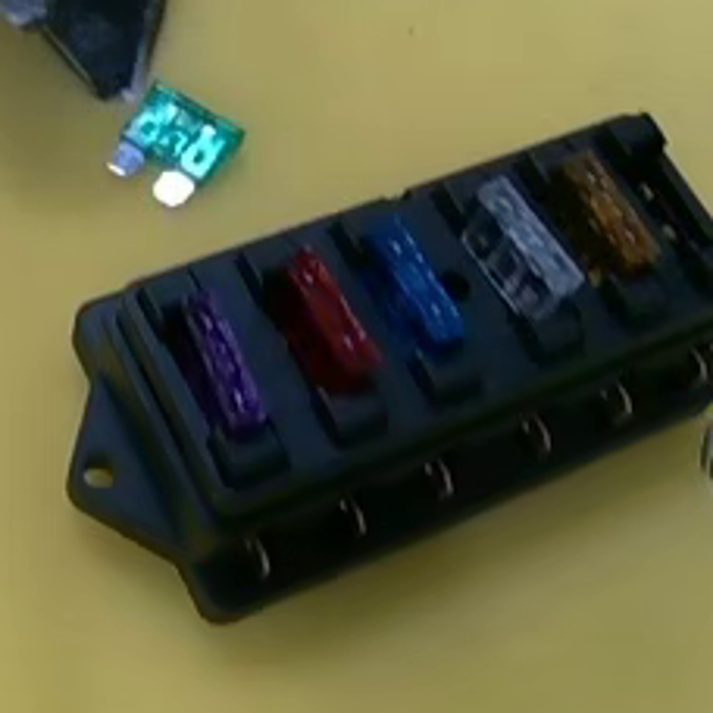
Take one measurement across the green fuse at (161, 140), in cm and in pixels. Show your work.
Actual size ≈ 1.7 cm
Edge pixels: (129, 120), (214, 173)
Size in the image = √((214 - 129)² + (173 - 120)²) = 100 px
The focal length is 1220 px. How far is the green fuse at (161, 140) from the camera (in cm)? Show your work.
Distance from the camera = focal length · actual size / size in the image = 1220 · 1.7 / 100 = 20.7 cm
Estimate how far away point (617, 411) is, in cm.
17.8
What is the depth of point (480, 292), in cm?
16.7
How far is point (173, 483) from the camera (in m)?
0.161
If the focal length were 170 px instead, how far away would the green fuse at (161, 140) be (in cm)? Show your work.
Distance from the camera = focal length · actual size / size in the image = 170 · 1.7 / 100 = 2.9 cm
